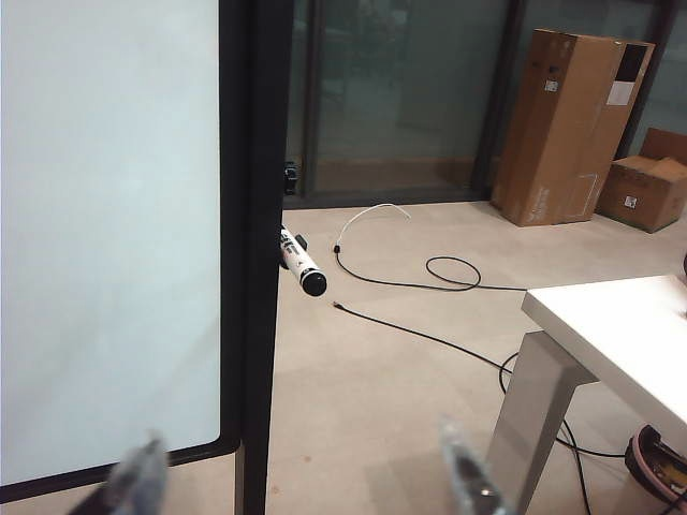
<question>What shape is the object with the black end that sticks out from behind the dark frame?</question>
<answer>It is shaped like a cylinder.</answer>
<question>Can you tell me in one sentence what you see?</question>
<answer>I see an indoor room with a large white panel in a black frame on the left, a white table on the right, cables lying across a pale floor, and cardboard boxes by a glass wall at the back.</answer>
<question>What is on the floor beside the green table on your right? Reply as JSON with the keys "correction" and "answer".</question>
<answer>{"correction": "The table on the right is white, not green.", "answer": "Black cables are on the floor beside it."}</answer>
<question>Give the depth of the tall cardboard box at [569, 122] relative to the camera. I need it in metres. Digits only.</question>
<answer>2.67</answer>
<question>Depth to the surface at [366, 116], please. I need it in metres. Digits only.</question>
<answer>2.60</answer>
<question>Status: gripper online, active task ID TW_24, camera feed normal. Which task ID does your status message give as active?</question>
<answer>TW_24</answer>
